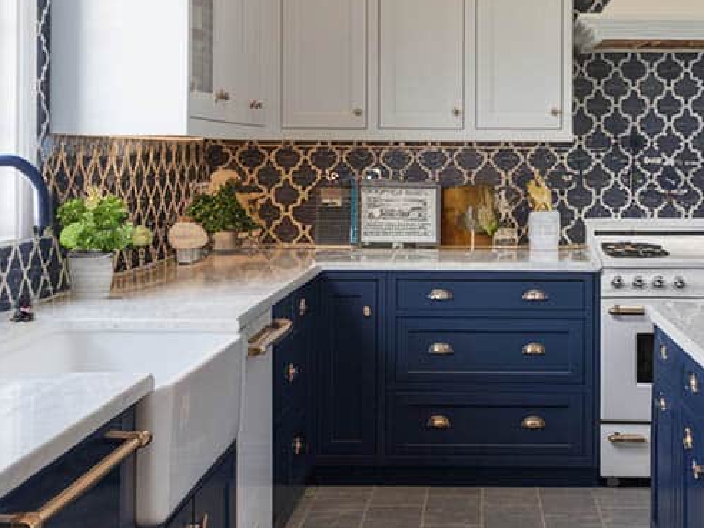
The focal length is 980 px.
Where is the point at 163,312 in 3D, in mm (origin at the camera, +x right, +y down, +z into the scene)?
(-507, 129, 2790)

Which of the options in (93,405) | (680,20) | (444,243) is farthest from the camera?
(444,243)

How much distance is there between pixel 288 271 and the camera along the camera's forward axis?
3.77 m

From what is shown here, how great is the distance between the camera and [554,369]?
4005mm

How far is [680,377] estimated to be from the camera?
8.43 ft

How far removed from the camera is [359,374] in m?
4.09

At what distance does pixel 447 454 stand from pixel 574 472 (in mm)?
531

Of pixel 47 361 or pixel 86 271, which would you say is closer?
pixel 47 361

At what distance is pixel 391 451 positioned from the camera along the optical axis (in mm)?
4096

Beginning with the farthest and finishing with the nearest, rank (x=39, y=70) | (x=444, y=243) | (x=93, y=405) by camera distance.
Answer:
(x=444, y=243)
(x=39, y=70)
(x=93, y=405)

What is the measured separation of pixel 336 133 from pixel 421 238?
62cm

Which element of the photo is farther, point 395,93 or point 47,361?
point 395,93

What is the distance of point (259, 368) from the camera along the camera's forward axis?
10.2 feet

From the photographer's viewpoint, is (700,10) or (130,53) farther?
(700,10)

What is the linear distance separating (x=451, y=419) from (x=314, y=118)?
1.43 meters

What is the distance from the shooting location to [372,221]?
454cm

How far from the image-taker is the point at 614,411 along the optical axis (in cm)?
396

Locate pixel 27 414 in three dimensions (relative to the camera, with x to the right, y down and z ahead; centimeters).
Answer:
(-52, 24, 170)

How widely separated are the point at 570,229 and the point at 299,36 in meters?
1.54

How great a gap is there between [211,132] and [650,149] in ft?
7.13

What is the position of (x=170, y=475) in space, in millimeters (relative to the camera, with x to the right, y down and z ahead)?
(-357, 423, 2074)

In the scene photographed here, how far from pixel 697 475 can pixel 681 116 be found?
2.53 metres

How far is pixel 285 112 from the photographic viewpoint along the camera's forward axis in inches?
171
